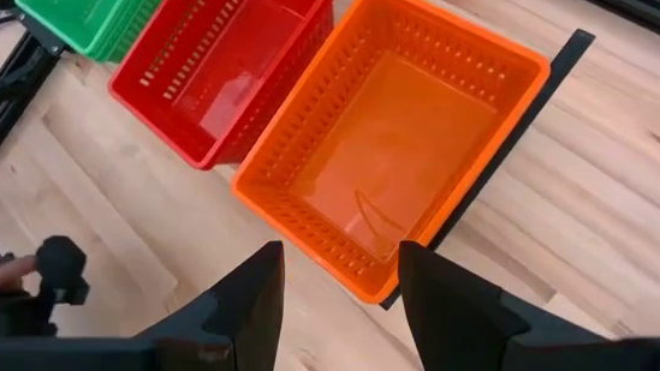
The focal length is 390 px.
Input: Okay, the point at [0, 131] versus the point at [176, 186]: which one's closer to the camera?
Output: the point at [176, 186]
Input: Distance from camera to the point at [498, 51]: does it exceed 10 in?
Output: no
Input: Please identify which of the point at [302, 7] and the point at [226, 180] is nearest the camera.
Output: the point at [302, 7]
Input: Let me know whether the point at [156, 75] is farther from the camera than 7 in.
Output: yes
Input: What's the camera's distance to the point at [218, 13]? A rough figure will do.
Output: 13 in
